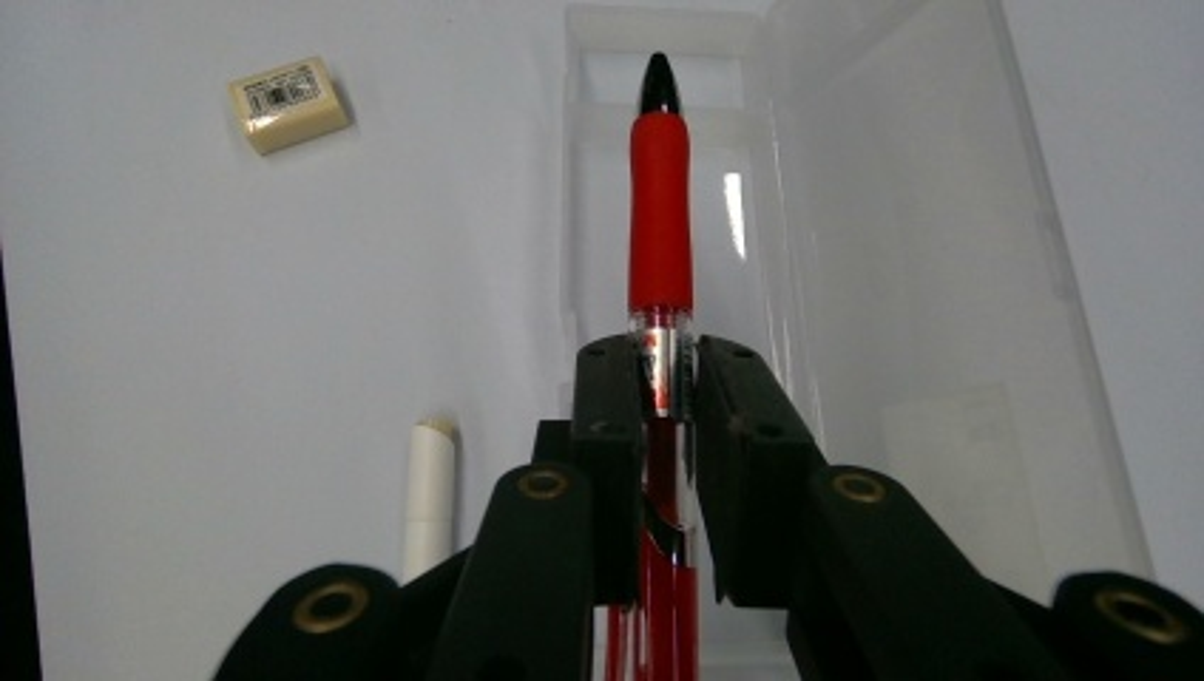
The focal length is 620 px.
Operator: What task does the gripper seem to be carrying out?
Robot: It seems to be putting a pen into, or taking it out of, a clear plastic case.
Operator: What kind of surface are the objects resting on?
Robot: They are resting on a plain, pale surface.
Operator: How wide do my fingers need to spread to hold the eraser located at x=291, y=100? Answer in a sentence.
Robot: The eraser located at x=291, y=100 is roughly 3.3 cm across.
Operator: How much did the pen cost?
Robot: The photo can't tell us that.
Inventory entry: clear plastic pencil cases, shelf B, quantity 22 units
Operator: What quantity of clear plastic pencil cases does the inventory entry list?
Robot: 22 units
